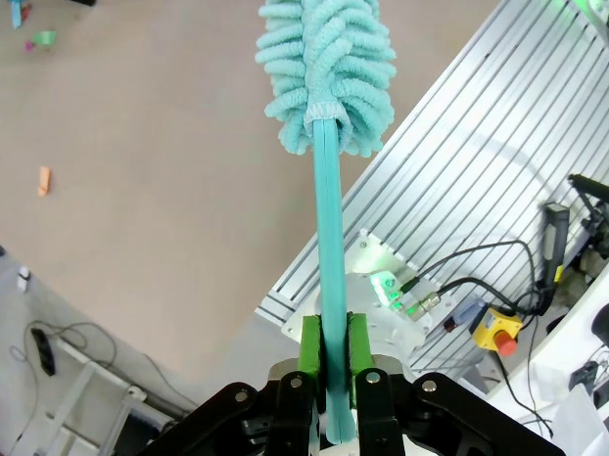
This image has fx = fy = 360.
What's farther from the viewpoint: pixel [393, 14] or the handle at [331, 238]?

Pixel [393, 14]

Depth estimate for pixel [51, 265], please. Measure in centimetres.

44.3 centimetres

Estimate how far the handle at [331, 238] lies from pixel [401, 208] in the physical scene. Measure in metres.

0.455 metres

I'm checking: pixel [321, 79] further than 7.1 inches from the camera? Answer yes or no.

No

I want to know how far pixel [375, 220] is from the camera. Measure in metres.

0.567 metres

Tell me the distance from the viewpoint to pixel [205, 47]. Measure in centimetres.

34.6 centimetres

